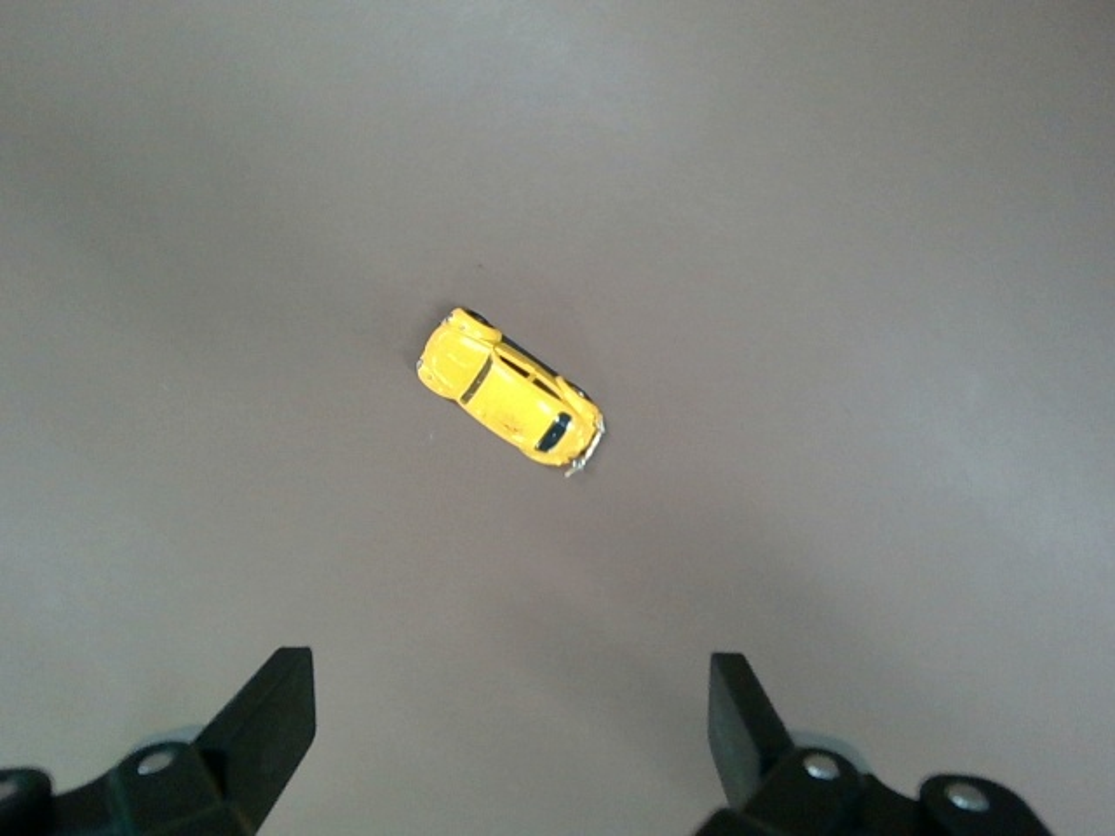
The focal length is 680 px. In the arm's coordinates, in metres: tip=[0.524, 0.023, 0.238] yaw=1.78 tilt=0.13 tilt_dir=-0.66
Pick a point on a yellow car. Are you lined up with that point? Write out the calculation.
Yellow car: pixel (471, 364)
Going straight down, the gripper lands at: (577, 450)
Gap right in the picture ≈ -0.055 m
Gap up in the picture ≈ 0.049 m
Picture right, in the arm's axes = (cos(yaw), sin(yaw)) = (cos(1.78), sin(1.78)) = (-0.208, 0.978)
Picture up, in the arm's axes = (-sin(yaw), cos(yaw)) = (-0.978, -0.208)
Move = gap right * picture right + gap up * picture up = -0.055 * (-0.208, 0.978) + 0.049 * (-0.978, -0.208) = (-0.036, -0.064) m
Goal = tip + move = (0.524, 0.023) + (-0.036, -0.064) = (0.488, -0.041) m
Distance to move = sqrt((-0.036)^2 + (-0.064)^2) = 0.073 m
Lined up (within 0.02 m)? 0.073 >= 0.02, so no
